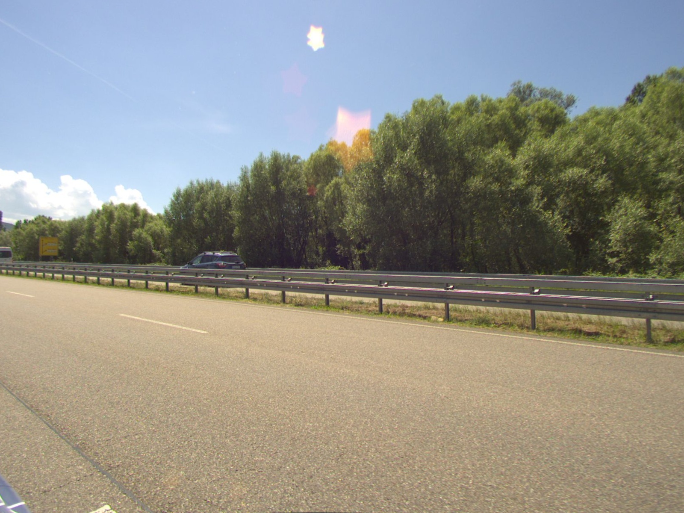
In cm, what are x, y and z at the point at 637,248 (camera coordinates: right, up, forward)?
(1548, 42, 2330)

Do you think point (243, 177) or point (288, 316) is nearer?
point (288, 316)

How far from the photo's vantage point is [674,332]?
8.47 m

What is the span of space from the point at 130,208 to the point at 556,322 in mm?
62314

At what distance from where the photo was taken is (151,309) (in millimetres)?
12339

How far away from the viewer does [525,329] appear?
8.96 m

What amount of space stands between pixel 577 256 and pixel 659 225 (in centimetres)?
666

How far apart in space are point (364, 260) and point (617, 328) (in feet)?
105

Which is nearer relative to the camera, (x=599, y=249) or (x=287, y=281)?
(x=287, y=281)

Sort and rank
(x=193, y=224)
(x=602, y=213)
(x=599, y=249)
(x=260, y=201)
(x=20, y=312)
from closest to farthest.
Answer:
(x=20, y=312), (x=599, y=249), (x=602, y=213), (x=260, y=201), (x=193, y=224)

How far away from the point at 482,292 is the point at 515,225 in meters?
20.0

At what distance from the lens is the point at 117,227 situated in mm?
59557

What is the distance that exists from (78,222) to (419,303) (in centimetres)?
8247

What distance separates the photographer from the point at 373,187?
30.6 meters

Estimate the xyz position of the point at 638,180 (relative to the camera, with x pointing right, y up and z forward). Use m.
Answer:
(17.61, 4.41, 26.34)

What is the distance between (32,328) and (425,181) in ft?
79.1

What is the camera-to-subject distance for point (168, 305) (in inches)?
536

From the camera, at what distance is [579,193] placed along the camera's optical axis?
1141 inches

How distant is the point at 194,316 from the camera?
429 inches

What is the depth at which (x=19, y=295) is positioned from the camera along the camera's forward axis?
17238mm

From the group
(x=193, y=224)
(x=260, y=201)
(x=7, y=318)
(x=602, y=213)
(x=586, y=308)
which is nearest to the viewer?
(x=586, y=308)

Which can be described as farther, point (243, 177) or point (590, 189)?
point (243, 177)

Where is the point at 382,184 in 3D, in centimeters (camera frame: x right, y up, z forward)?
(268, 469, 2878)
